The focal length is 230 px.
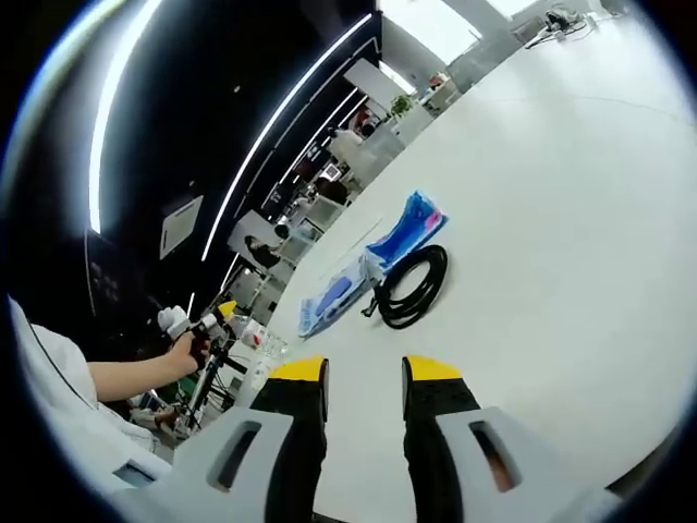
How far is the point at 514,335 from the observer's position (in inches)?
5.06

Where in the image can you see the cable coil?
(414, 286)

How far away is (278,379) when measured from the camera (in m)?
0.078

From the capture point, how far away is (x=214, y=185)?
11.048 feet

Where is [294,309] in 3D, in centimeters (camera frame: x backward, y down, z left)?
(-70.4, 17.7, 21.2)

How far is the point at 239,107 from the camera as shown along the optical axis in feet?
8.034

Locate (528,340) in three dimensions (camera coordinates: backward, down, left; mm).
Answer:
(-116, 57, -113)

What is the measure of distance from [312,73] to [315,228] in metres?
2.952

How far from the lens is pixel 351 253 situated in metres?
0.589

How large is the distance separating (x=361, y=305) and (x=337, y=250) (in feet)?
1.370

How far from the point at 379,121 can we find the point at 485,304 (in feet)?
19.995

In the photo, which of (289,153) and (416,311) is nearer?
(416,311)

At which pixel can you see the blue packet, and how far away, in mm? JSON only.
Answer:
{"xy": [378, 258], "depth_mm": 373}

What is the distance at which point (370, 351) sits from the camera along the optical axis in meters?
0.257

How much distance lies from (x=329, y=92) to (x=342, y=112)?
2.280 ft

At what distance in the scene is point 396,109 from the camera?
3.105 m

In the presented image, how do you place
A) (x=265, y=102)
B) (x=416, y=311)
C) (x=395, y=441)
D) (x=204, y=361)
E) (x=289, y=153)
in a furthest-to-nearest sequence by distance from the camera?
(x=289, y=153), (x=265, y=102), (x=204, y=361), (x=416, y=311), (x=395, y=441)

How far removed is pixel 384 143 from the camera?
1562mm

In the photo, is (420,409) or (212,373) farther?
(212,373)
